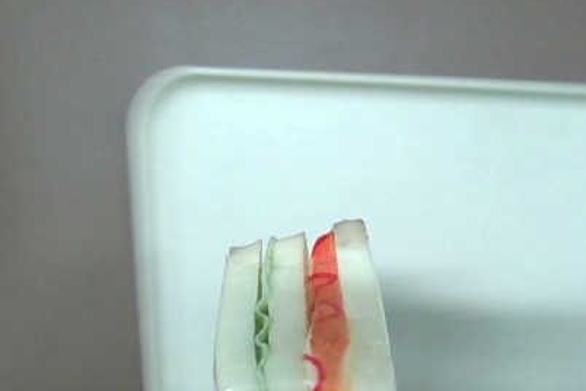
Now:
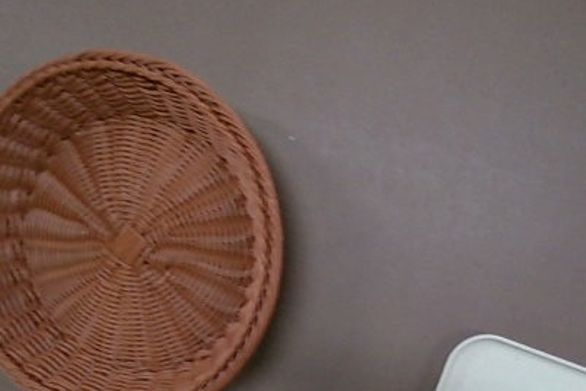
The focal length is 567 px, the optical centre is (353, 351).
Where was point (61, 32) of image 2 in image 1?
out of view
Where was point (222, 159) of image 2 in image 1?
out of view
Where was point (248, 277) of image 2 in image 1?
out of view
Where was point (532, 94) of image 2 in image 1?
out of view
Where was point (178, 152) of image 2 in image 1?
out of view
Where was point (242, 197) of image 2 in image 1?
out of view
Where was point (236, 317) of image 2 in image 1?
out of view
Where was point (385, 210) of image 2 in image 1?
out of view
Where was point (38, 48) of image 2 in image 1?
out of view
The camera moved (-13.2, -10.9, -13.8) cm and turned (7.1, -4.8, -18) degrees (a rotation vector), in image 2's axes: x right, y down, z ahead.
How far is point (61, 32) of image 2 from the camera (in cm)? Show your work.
Match in image 1: out of view, so can't triangulate
Depth by eye ≈ 48.8 cm
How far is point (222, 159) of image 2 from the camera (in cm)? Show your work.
Match in image 1: out of view, so can't triangulate
Depth by eye ≈ 46.4 cm
